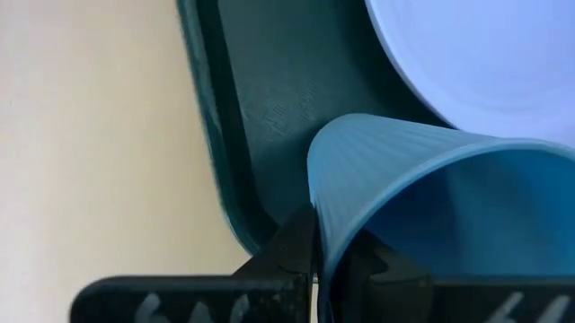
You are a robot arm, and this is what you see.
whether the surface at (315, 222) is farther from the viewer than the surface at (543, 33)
No
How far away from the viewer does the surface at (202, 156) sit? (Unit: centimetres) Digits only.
20.7
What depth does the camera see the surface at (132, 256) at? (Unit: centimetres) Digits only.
20.1
